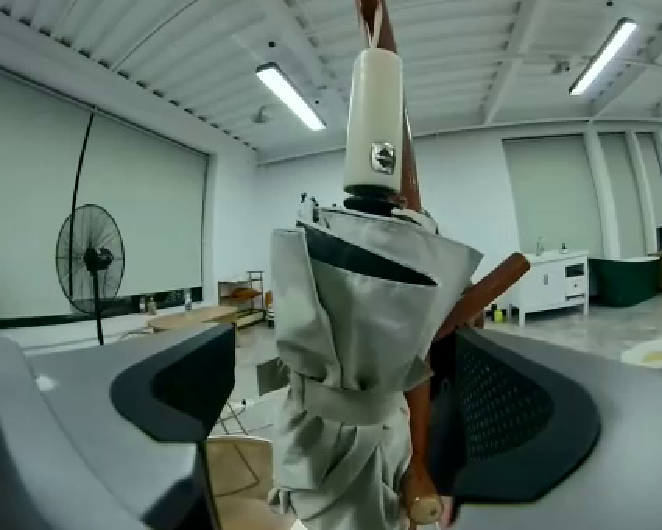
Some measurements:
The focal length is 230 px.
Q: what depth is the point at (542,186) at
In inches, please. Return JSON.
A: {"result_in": 94.2}
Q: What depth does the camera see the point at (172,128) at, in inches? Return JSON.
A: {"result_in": 85.9}
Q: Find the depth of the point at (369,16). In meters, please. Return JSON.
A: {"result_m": 0.135}
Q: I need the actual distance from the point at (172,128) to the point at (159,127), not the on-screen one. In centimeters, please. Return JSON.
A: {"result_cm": 17.4}
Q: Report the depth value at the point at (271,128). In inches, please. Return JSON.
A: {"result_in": 115.3}
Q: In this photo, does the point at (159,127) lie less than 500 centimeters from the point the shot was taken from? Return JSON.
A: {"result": true}
